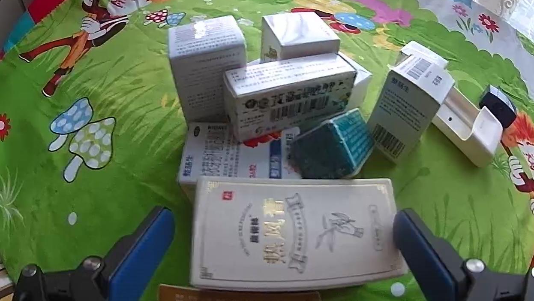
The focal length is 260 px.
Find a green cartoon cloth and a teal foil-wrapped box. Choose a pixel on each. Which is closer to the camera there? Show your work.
Green cartoon cloth: pixel (77, 130), depth ≈ 18.5 cm
Teal foil-wrapped box: pixel (334, 149), depth ≈ 12.6 cm
Comparison: 12.6 < 18.5
Closer to the camera: teal foil-wrapped box
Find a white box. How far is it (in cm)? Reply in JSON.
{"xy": [210, 47], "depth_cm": 12.6}
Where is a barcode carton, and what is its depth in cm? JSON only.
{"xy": [417, 85], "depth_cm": 14.3}
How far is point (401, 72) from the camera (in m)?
0.149
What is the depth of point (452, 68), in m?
0.284
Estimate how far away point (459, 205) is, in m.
0.171
